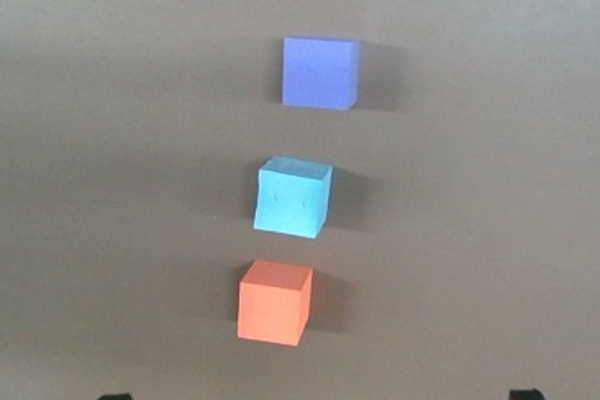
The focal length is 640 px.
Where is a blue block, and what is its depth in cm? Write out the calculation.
Position in the image: (292, 186)
Edges: (259, 191), (328, 202)
Apparent span = √((328 − 259)² + (202 − 191)²) = 70 px
True span ≈ 6.5 cm
Depth = focal length × true span ÷ apparent span = 640 × 6.5 ÷ 70 = 59.4 cm
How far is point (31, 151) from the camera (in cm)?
68.8
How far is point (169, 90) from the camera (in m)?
0.65
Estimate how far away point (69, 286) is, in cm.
72.6
